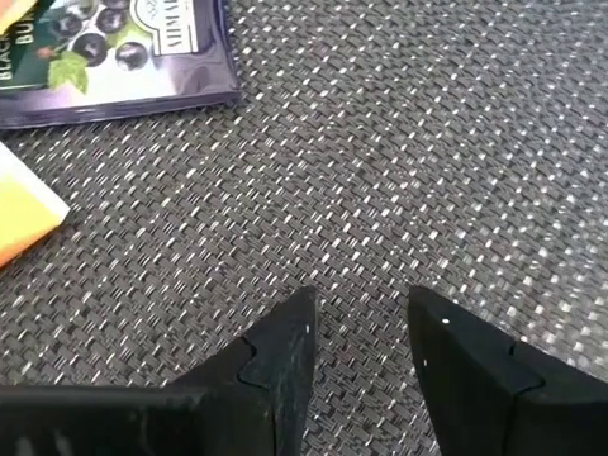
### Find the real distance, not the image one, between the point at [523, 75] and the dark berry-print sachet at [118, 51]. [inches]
Roughly 5.3 in.

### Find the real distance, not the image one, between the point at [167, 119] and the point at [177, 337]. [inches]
Roughly 2.6 in.

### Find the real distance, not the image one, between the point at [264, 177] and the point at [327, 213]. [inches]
Roughly 0.9 in.

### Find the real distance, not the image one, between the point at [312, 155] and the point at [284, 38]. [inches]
Roughly 1.7 in.

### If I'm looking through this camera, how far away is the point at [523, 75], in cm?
Its depth is about 14.2 cm.

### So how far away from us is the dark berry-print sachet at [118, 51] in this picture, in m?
Looks like 0.126 m.

